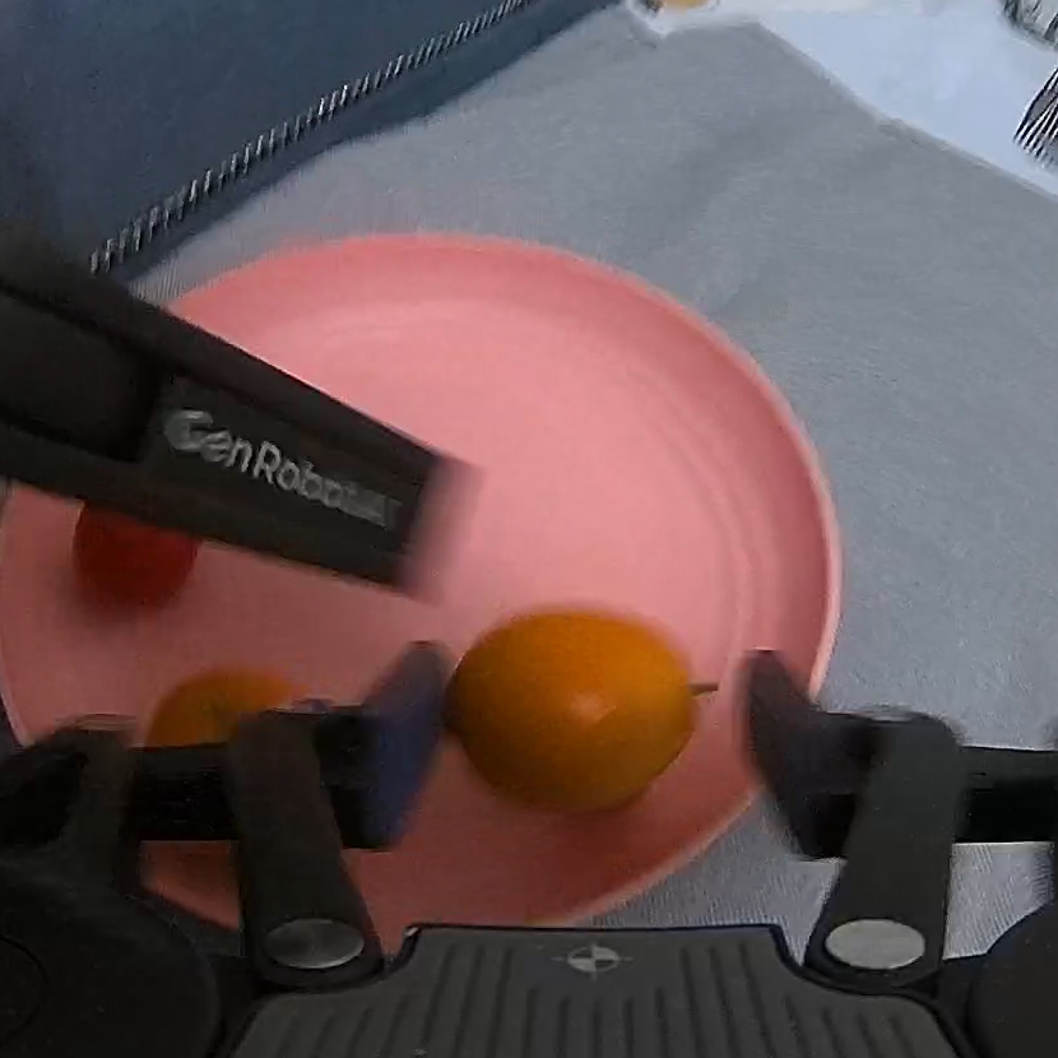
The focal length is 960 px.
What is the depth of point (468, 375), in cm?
26.3
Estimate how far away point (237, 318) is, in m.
0.256
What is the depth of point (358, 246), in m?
0.268
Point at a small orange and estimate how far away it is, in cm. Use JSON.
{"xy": [566, 708], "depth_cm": 12.5}
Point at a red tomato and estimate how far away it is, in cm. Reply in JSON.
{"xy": [134, 565], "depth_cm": 20.1}
